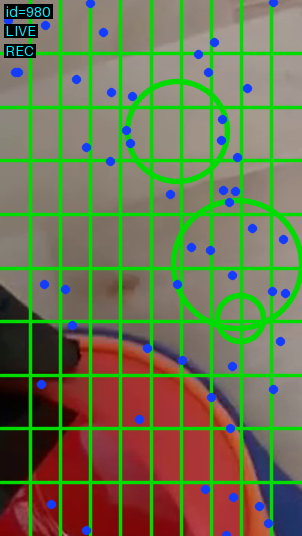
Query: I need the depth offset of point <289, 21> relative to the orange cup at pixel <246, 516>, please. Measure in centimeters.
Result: Point <289, 21> sits 7.1 cm further back.
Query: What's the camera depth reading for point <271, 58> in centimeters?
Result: Close to 17.5 cm.
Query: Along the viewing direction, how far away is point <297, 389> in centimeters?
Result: Maybe 16.6 cm.
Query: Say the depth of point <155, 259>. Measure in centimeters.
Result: The depth is 17.2 cm.
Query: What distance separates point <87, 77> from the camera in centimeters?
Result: About 17.9 cm from the camera.
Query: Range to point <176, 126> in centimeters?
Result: Roughly 17.6 cm.
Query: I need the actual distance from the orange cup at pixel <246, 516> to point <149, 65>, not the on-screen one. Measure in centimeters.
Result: Straight line: 13.5 cm.
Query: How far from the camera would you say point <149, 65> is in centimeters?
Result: The depth is 17.8 cm.
